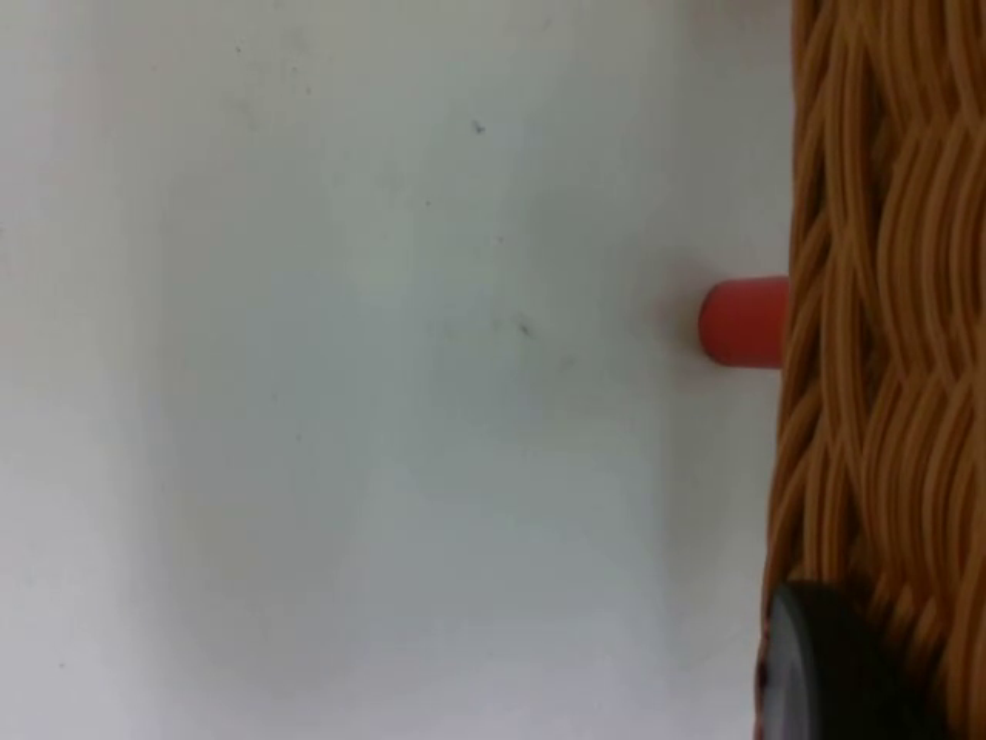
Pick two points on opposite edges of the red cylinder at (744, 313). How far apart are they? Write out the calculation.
Physical size ≈ 2.7 cm
Endpoints: (744, 279), (744, 366)
Size in the image = 366 − 279 = 87 px
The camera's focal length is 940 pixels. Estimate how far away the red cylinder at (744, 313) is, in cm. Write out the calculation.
Depth = focal length × physical size / size in the image = 940 × 2.7 / 87 = 29.2 cm
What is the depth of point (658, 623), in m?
0.301
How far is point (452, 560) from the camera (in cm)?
27.1
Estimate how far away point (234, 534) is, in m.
0.245
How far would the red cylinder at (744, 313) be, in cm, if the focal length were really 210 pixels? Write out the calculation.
Depth = focal length × physical size / size in the image = 210 × 2.7 / 87 = 6.5 cm
